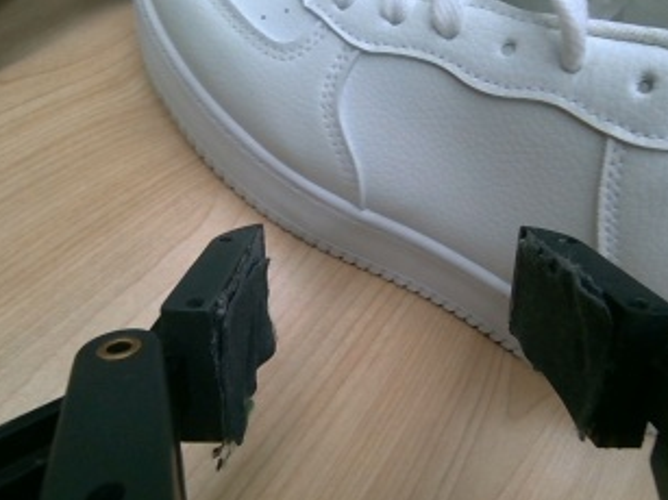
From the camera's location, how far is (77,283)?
151mm

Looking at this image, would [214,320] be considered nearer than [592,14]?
Yes

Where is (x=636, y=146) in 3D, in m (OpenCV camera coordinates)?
(0.068, -0.023, 0.104)

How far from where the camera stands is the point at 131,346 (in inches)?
2.73

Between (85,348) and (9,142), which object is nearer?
(85,348)

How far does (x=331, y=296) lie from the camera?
0.167 m

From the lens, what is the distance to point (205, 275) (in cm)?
8.2

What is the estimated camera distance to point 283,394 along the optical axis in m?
0.150

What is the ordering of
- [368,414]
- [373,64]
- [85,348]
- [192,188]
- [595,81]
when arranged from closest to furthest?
[85,348] → [595,81] → [373,64] → [368,414] → [192,188]

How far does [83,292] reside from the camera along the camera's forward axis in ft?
0.494

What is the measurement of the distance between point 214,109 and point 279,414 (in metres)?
0.100

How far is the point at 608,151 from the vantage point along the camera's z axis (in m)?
0.106

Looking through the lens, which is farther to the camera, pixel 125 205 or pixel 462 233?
pixel 125 205

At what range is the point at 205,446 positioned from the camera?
13.8 centimetres

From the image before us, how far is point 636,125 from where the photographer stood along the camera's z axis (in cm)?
10.2

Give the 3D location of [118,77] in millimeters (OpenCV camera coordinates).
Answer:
(-85, -69, 189)

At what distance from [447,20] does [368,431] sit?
12.2cm

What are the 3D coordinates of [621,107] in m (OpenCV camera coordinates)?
(0.064, -0.032, 0.103)

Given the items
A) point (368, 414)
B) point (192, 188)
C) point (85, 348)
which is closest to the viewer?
point (85, 348)

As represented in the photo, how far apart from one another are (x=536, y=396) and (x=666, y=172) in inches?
3.74

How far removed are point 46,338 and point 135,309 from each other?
2.6 centimetres

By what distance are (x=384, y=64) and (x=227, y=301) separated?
0.086m

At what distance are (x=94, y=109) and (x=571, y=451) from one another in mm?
213
